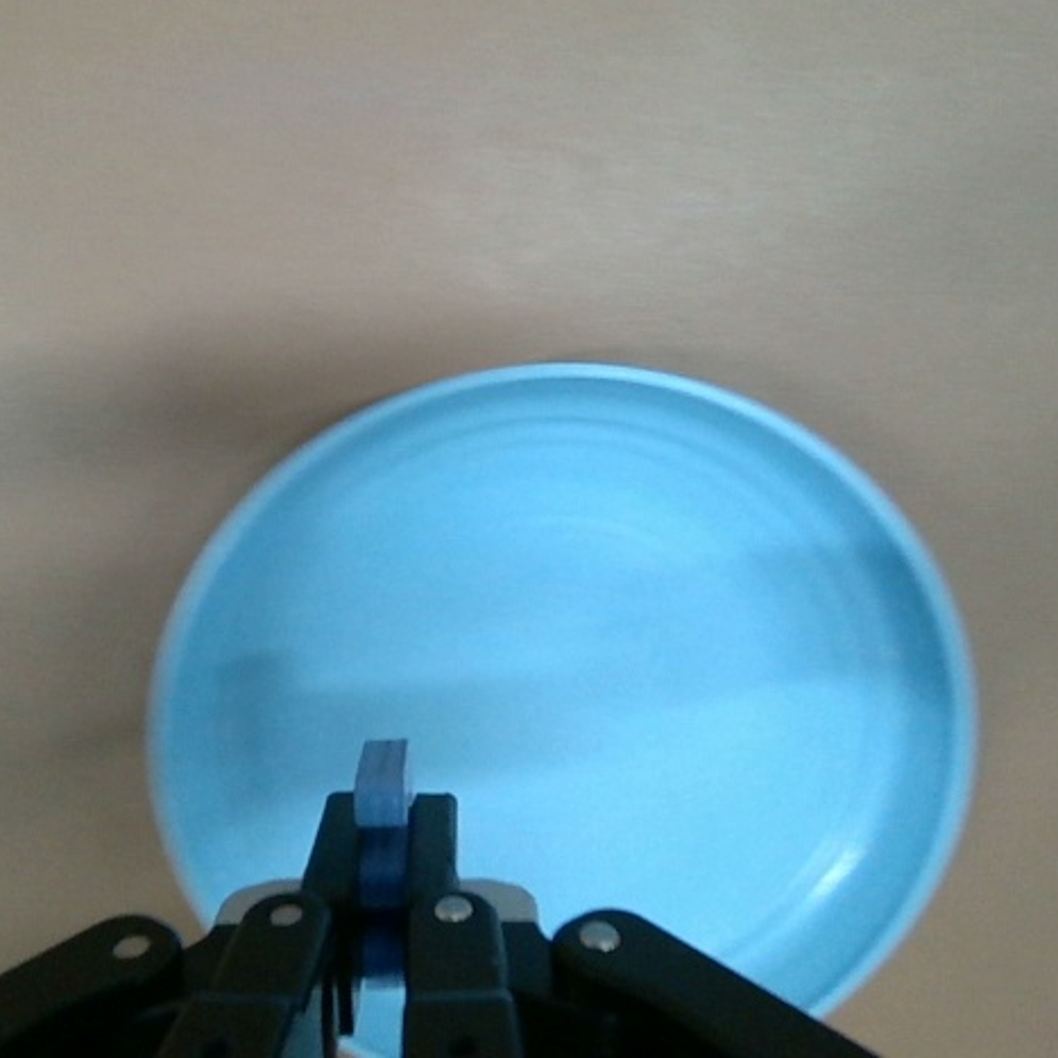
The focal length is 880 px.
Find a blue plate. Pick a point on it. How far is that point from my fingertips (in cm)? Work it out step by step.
Where the fingertips would meet: at (391, 837), depth ≈ 16.4 cm
Blue plate: at (649, 628), depth ≈ 22.5 cm
Forward = object depth - fingertip depth = 22.5 - 16.4 = 6.1 cm
Right of the fingertips ≈ 6.2 cm
Down from the fingertips ≈ -3.1 cm
Distance = √(forward² + right² + down²) = √(6.1² + 6.2² + (-3.1)²) = 9.2 cm
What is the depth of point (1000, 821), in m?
0.24
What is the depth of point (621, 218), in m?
0.20
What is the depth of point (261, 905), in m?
0.12
